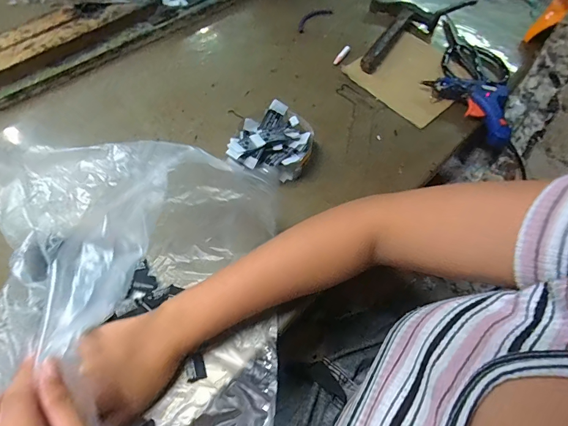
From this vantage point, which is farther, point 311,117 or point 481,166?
point 481,166

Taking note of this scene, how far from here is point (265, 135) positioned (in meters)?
0.434

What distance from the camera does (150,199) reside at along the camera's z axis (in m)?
0.318

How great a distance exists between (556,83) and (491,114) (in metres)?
0.100

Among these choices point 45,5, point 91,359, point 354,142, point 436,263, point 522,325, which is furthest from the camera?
point 45,5

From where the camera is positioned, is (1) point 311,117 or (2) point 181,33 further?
(2) point 181,33

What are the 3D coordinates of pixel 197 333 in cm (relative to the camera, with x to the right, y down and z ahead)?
(-7.9, 11.0, 32.4)

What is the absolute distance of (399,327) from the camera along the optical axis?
0.263 metres

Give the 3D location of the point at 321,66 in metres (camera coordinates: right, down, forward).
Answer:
(0.060, -0.239, 0.578)

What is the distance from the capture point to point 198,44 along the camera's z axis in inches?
23.14

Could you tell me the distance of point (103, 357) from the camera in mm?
302

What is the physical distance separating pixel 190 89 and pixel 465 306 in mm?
475

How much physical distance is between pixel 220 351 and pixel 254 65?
0.435 meters

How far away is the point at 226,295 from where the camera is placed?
0.333 metres

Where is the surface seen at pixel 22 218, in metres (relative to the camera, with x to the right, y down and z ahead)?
(-0.237, 0.005, 0.323)

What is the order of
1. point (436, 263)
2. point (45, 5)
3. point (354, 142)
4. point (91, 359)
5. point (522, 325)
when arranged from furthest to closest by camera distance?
point (45, 5) > point (354, 142) > point (91, 359) > point (436, 263) > point (522, 325)

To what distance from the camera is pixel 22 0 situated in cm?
55.1

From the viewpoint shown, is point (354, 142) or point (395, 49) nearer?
point (354, 142)

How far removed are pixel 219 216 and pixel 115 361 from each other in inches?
6.56

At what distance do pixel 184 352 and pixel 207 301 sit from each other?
0.157ft

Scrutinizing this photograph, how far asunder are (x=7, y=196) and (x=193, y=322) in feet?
0.691

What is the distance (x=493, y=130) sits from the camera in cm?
50.5

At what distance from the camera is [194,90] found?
1.776 feet
